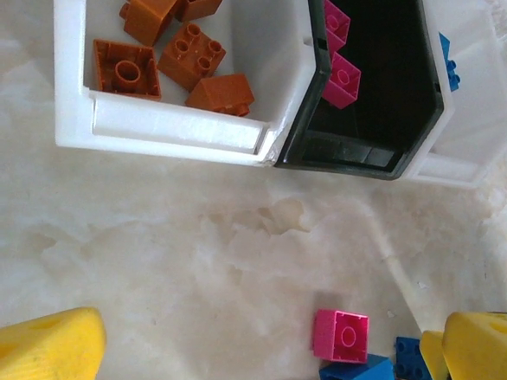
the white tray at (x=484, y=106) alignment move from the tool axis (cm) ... right 20.7, up 1.3
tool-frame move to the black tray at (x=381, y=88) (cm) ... right 9.1, up 3.3, forward 23.5
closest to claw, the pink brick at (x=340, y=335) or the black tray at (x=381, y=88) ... pink brick
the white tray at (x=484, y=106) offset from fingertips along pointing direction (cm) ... 27.2
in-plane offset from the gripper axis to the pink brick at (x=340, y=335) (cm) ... right 4.5, down 10.8
